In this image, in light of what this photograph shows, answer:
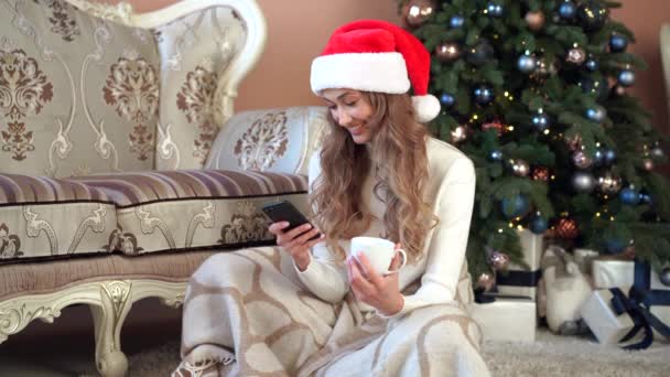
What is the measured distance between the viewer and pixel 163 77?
2477 millimetres

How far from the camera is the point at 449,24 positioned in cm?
248

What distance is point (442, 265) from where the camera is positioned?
138 centimetres

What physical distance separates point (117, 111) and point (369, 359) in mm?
1424

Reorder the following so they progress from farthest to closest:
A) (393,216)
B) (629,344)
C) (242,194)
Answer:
(629,344) → (242,194) → (393,216)

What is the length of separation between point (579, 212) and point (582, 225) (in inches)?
1.9

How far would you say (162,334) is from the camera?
7.61 ft

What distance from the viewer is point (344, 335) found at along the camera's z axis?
55.6 inches

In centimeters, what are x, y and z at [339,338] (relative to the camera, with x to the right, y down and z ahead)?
(1, 26, 140)

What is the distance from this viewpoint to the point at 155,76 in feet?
8.11

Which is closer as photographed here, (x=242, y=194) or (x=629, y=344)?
(x=242, y=194)

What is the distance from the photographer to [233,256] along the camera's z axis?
154 centimetres

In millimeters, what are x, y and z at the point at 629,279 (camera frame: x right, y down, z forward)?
(881, 272, 2400)

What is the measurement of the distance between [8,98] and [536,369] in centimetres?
153

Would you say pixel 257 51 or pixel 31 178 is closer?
pixel 31 178

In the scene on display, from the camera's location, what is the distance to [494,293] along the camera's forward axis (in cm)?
239

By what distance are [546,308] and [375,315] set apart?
1.26 m

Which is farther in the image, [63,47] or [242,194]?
[63,47]

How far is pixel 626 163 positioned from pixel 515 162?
15.1 inches

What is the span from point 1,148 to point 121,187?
0.60 metres

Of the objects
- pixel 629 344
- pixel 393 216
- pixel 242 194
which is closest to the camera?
pixel 393 216

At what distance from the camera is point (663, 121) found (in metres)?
3.29

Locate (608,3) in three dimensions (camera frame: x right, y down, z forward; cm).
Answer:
(86, -58, 253)
